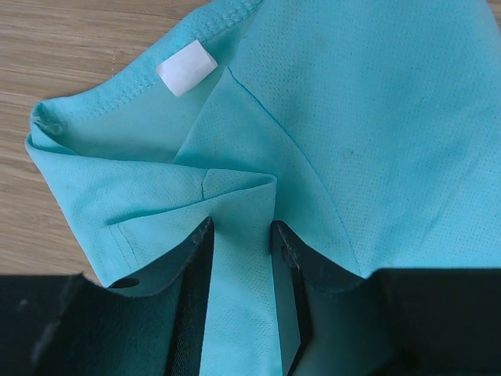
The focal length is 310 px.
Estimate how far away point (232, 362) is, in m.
0.179
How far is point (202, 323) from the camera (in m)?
0.115
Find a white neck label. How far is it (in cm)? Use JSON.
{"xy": [186, 67], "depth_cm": 13.3}
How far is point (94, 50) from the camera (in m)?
0.151
